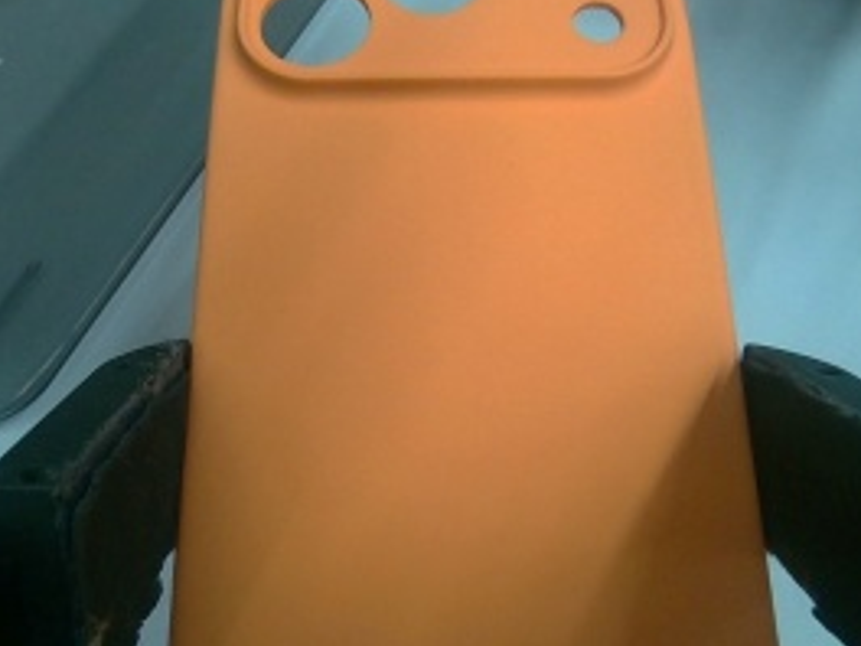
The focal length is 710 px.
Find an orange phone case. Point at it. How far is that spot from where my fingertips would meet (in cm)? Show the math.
Where the fingertips would meet: pixel (461, 386), depth ≈ 11.4 cm
Orange phone case: pixel (474, 556), depth ≈ 8.3 cm
Ahead = object depth − fingertip depth = 8.3 − 11.4 = -3.1 cm
Right of the fingertips ≈ -0.1 cm
Down from the fingertips ≈ 1.8 cm
Distance = √(ahead² + right² + down²) = √((-3.1)² + (-0.1)² + 1.8²) = 3.6 cm
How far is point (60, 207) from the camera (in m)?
0.169
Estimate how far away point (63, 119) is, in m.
0.176
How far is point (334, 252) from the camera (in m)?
0.093
